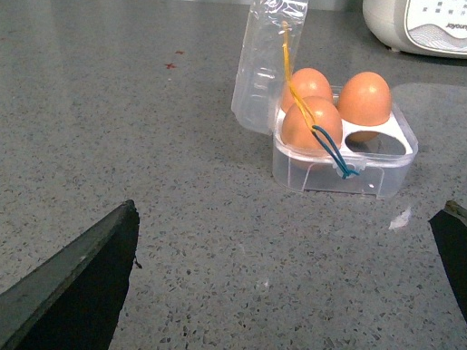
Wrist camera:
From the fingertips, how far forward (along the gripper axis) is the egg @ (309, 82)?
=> 17.9 centimeters
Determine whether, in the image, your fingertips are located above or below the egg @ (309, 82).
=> below
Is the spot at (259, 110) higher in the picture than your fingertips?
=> yes
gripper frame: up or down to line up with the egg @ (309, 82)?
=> down
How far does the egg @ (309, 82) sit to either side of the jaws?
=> 3.4 centimeters right
